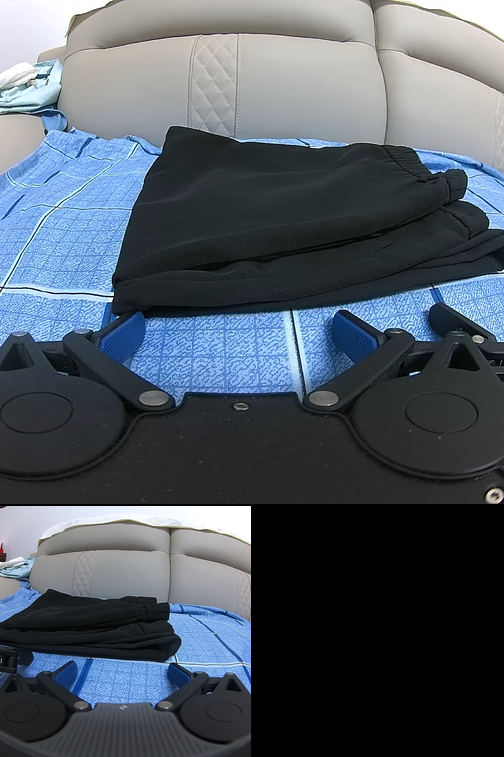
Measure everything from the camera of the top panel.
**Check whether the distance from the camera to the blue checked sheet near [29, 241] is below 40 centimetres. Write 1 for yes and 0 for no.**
1

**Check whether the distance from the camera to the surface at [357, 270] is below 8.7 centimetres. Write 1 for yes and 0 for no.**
0

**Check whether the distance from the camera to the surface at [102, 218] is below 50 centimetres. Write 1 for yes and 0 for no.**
1

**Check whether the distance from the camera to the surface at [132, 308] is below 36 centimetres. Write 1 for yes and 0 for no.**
1

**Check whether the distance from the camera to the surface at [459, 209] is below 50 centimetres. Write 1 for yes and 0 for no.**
1

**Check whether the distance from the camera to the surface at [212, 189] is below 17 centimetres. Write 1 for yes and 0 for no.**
0

